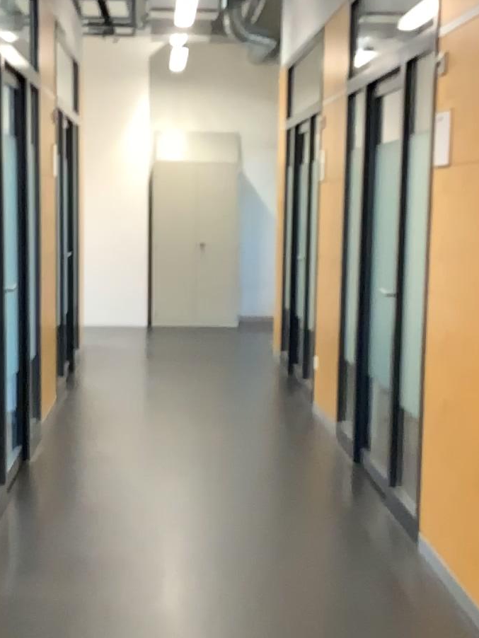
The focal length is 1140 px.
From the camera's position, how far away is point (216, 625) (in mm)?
3792

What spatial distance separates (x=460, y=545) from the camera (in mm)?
4056

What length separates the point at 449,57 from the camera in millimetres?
4079

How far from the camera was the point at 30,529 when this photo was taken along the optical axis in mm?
4778

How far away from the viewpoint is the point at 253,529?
4898mm

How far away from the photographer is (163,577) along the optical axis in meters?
4.25

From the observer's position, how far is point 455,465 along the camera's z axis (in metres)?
4.12
